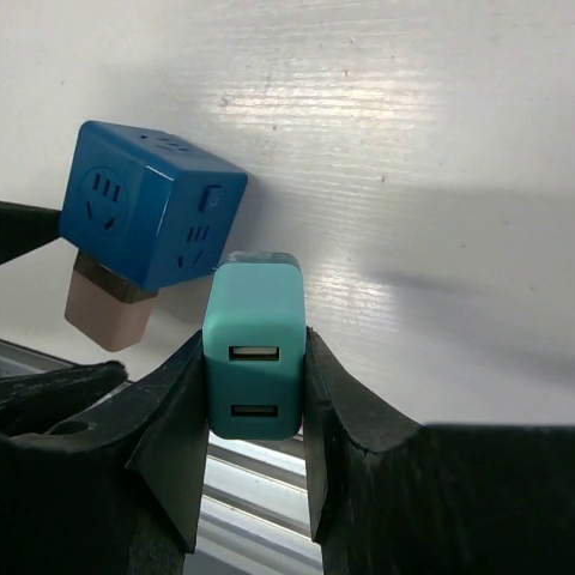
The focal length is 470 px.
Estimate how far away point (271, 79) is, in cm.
22.7
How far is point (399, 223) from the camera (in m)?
0.211
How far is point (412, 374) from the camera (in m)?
0.221
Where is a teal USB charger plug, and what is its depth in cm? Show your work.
Pixel: (254, 342)
Edge pixels: (204, 346), (304, 346)
Apparent size = 304 - 204 = 100 px
Real size ≈ 2.5 cm
Depth = focal length · real size / apparent size = 470 · 2.5 / 100 = 11.8 cm
